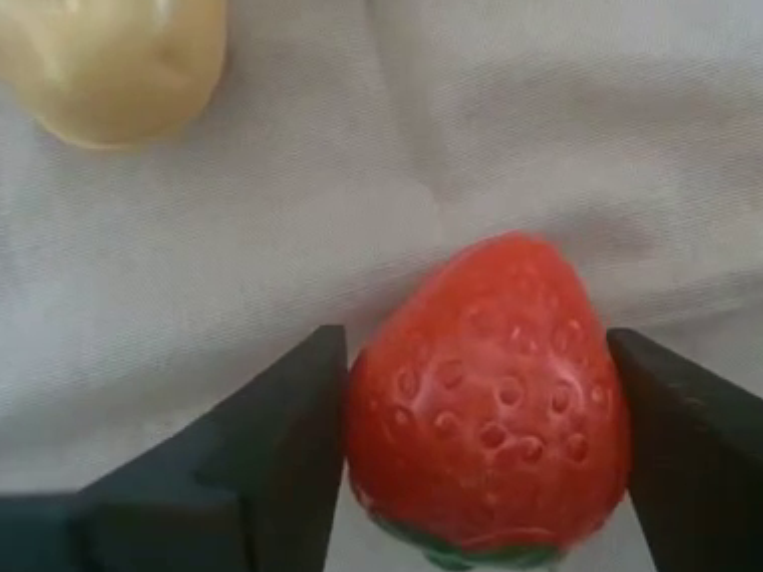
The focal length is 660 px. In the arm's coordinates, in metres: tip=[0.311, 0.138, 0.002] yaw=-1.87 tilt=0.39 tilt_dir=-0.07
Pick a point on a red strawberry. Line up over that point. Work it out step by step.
Red strawberry: at (484, 404)
Where the gripper would land: (489, 363)
Error right in the picture ≈ 0.000 m
Error up in the picture ≈ -0.002 m
Picture right, in the arm's axes = (cos(yaw), sin(yaw)) = (cos(-1.87), sin(-1.87)) = (-0.295, -0.956)
Picture up, in the arm's axes = (-sin(yaw), cos(yaw)) = (0.956, -0.295)
Move = error right × picture right + error up × picture up = 0.000 × (-0.295, -0.956) + (-0.002) × (0.956, -0.295) = (-0.002, 0.001) m
Target = tip + move = (0.311, 0.138) + (-0.002, 0.001) = (0.309, 0.139) m
Length of the move = √((-0.002)² + 0.001²) = 0.002 m
Lined up before the move (within 0.02 m)? 0.002 < 0.02, so yes
